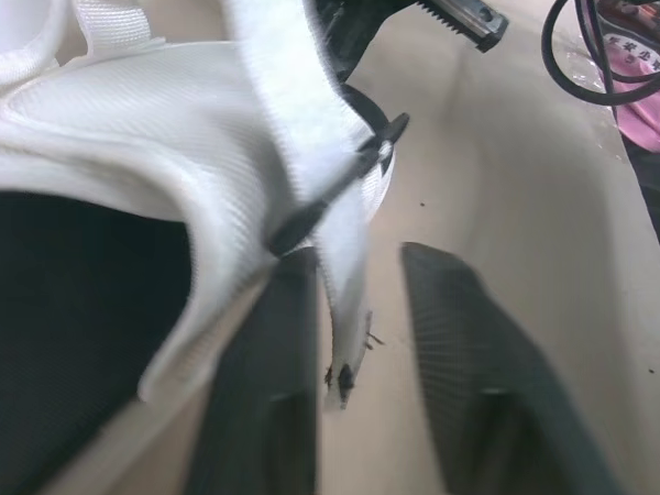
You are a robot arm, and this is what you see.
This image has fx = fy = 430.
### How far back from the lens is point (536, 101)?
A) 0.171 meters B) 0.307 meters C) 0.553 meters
B) 0.307 meters

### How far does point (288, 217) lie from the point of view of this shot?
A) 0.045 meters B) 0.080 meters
B) 0.080 meters

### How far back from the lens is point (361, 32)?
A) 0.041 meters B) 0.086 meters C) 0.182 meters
C) 0.182 meters

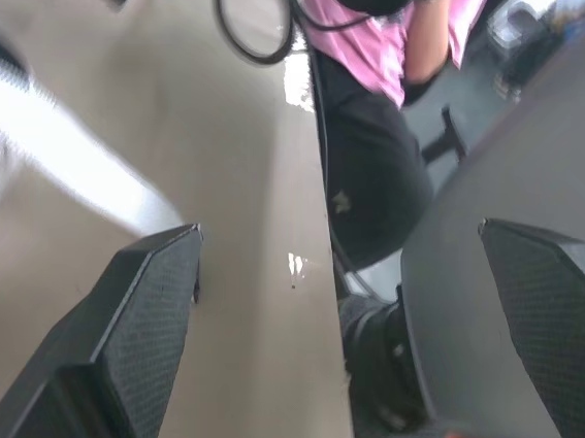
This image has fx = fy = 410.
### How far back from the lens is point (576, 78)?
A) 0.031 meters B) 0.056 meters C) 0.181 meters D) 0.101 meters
C) 0.181 meters

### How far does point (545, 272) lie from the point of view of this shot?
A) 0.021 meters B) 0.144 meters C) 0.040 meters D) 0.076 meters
D) 0.076 meters

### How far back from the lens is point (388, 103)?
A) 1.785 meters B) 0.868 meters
B) 0.868 meters

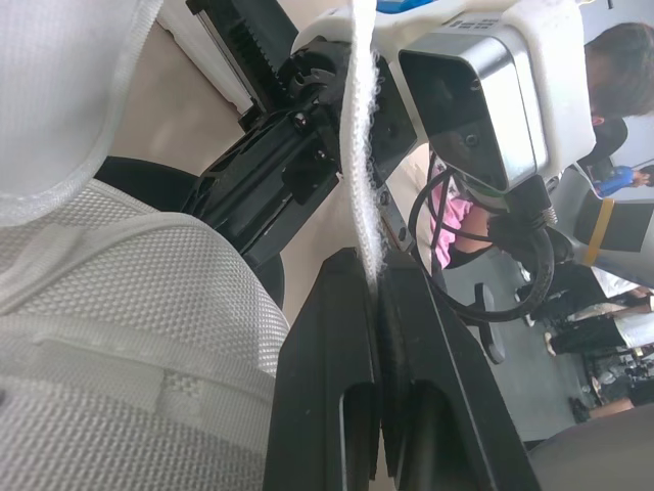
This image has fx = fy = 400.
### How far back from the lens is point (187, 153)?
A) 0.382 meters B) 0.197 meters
B) 0.197 meters

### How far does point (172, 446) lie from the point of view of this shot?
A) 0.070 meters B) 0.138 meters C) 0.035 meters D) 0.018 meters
A) 0.070 meters

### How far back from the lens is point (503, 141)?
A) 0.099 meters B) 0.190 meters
A) 0.099 meters

